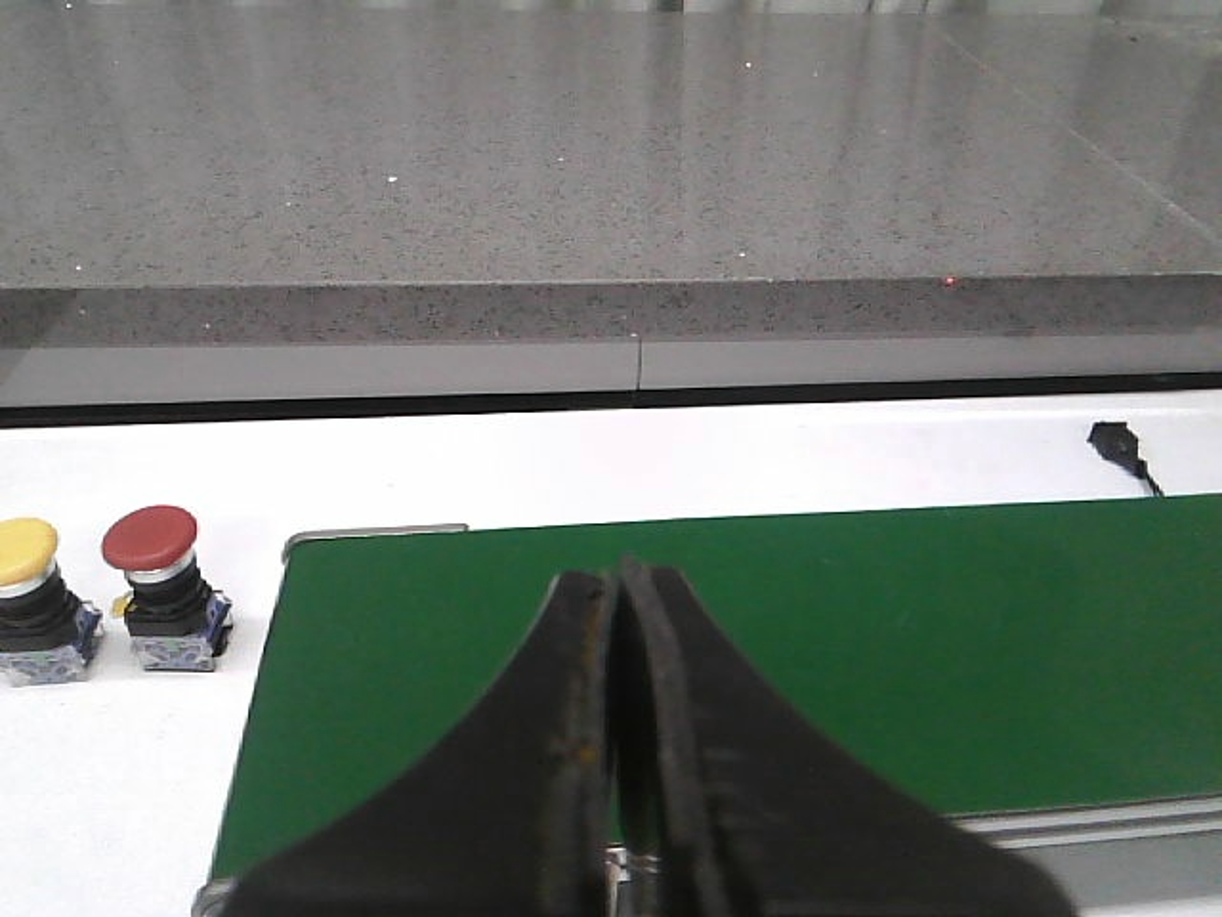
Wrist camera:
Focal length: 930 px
Distance (the red button at 155,535, the yellow button at 27,539):
5.3 cm
width of the red button at 155,535 in scene:
3.7 cm
the yellow button at 27,539 depth:
40.3 cm
the red button at 155,535 range from camera:
40.6 cm
